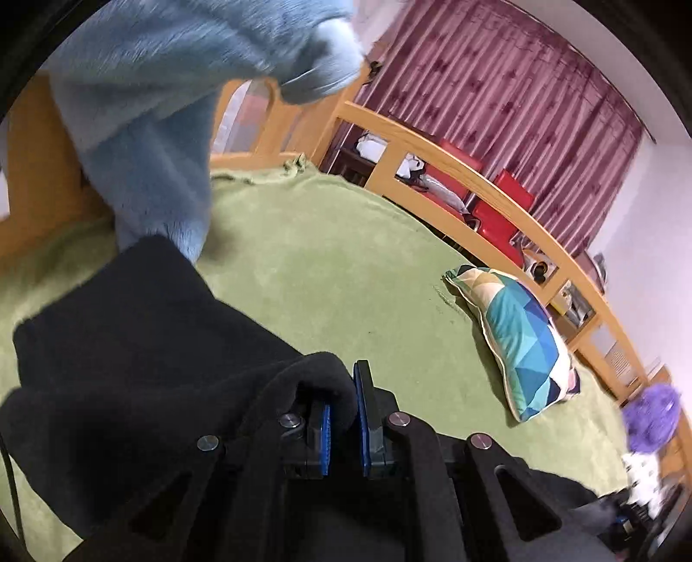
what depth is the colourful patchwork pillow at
37.7cm

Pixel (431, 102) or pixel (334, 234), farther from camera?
Pixel (431, 102)

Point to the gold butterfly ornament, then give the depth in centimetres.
I can't answer that: there isn't a gold butterfly ornament in the photo.

